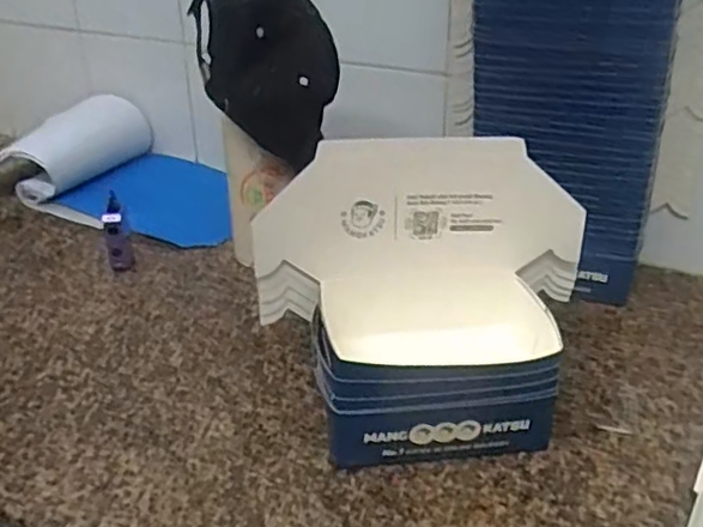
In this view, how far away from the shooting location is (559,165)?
2.425ft

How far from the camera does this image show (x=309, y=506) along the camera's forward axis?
538mm

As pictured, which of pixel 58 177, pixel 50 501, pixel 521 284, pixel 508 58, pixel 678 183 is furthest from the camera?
pixel 58 177

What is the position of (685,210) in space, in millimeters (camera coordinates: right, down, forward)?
(383, -61, 811)

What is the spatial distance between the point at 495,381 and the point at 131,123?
75.5 centimetres

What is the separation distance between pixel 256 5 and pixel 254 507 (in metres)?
0.466

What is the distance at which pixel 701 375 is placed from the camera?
2.200 feet

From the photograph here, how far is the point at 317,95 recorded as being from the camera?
0.779 meters

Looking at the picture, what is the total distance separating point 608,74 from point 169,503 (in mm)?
550

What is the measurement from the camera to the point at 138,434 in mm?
607

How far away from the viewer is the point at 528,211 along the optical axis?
601 mm

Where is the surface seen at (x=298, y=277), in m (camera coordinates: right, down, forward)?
(-0.045, 0.012, 0.613)

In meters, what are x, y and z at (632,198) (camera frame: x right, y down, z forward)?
(0.290, -0.067, 0.731)

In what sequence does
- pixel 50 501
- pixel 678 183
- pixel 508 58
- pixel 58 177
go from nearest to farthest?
pixel 50 501 < pixel 508 58 < pixel 678 183 < pixel 58 177

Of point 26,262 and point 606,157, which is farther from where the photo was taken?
point 26,262

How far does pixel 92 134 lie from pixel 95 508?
2.167ft

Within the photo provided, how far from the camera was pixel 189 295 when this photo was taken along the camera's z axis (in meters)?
0.799

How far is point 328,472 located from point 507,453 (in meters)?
0.144

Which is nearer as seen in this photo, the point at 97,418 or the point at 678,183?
the point at 97,418

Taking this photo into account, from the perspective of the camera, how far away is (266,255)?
23.50 inches

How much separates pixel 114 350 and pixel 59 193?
0.371m

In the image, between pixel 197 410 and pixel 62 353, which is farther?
pixel 62 353

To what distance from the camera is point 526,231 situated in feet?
2.000
